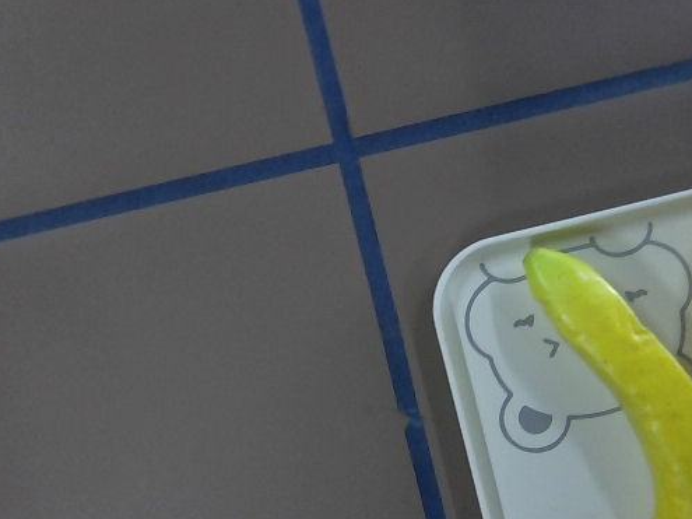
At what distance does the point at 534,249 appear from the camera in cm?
29.8

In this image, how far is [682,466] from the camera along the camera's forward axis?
0.29m

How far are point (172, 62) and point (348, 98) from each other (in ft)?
0.28

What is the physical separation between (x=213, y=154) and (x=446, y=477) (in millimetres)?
196

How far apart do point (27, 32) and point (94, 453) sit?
20.6 centimetres

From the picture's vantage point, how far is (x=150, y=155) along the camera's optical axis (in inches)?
12.55

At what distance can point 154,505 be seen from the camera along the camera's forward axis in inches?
12.68

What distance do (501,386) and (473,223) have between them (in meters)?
0.08

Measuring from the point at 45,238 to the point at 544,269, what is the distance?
0.24 metres

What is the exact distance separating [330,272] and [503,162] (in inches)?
3.92

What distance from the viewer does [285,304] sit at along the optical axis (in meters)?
0.32

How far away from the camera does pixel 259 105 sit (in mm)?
317

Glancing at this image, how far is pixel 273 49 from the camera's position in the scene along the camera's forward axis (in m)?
0.32

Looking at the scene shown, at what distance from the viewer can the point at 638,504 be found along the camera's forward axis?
319 millimetres

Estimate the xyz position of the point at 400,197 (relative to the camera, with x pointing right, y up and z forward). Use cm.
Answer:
(2.7, 3.0, 31.7)

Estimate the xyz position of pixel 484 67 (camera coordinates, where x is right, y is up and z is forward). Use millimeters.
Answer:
(67, 92, 315)

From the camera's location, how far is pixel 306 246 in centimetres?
31.8

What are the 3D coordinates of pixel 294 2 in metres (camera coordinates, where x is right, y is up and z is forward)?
(-0.024, 0.122, 0.316)
